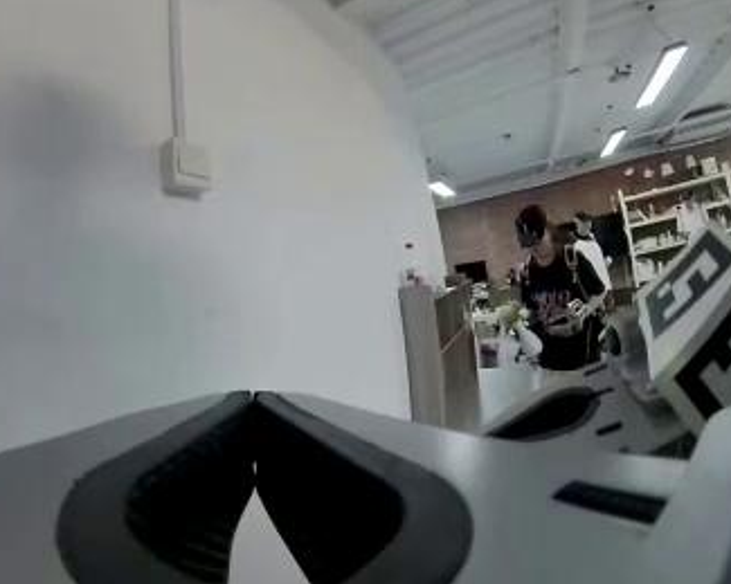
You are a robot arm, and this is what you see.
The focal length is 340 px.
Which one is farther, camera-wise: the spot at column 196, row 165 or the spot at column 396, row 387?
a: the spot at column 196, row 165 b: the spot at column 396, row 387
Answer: b
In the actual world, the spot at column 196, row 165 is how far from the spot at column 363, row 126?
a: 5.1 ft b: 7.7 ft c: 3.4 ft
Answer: c
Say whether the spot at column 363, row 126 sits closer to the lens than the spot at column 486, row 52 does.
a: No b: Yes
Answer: b
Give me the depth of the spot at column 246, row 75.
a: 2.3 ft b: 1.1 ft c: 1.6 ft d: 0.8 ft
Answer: a
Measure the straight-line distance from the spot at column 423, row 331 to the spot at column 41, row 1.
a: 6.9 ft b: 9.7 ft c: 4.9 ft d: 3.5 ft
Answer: c
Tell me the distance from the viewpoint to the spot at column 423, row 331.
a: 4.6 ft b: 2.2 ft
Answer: a
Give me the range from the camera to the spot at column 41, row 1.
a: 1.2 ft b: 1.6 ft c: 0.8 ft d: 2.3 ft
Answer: c
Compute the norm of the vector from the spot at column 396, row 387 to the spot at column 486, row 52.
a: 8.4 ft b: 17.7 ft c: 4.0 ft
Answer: a
